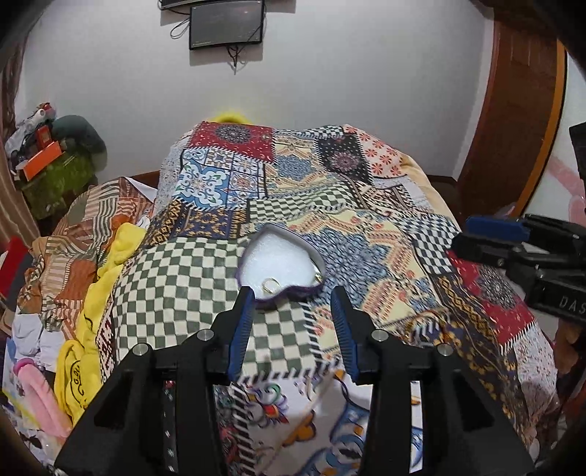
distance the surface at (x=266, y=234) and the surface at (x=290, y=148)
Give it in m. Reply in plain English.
The distance of the surface at (x=266, y=234) from the surface at (x=290, y=148) is about 0.455 metres.
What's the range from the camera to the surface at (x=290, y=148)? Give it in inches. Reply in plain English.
The surface at (x=290, y=148) lies at roughly 25.6 inches from the camera.
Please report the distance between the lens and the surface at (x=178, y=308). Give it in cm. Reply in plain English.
Measured from the camera, the surface at (x=178, y=308) is 21.4 centimetres away.
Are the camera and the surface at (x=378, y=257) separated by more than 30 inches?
no
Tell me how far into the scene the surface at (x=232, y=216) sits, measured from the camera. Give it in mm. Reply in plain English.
The estimated depth of the surface at (x=232, y=216) from the camera is 384 millimetres.
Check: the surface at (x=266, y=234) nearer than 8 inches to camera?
no
